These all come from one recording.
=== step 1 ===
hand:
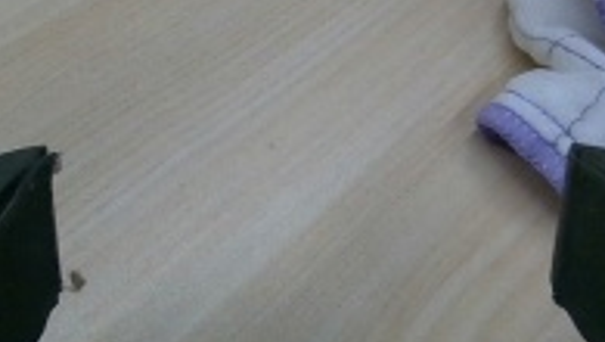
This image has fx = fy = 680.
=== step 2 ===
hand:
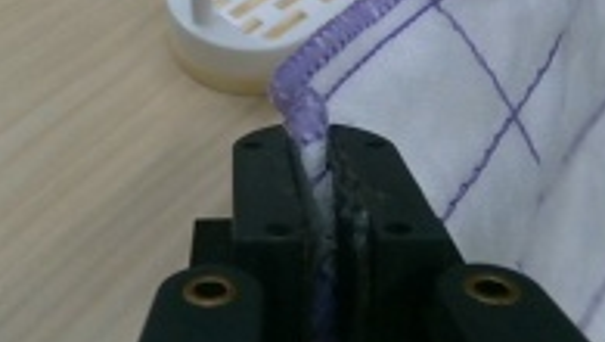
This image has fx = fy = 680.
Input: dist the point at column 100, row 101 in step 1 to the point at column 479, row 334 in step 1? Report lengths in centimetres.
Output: 9.6 cm
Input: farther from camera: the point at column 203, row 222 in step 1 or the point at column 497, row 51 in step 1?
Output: The point at column 497, row 51 in step 1
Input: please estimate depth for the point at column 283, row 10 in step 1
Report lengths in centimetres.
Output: 17.6 cm
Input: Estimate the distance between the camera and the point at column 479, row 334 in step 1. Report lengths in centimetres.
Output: 14.0 cm
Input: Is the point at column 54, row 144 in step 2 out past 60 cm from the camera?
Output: No
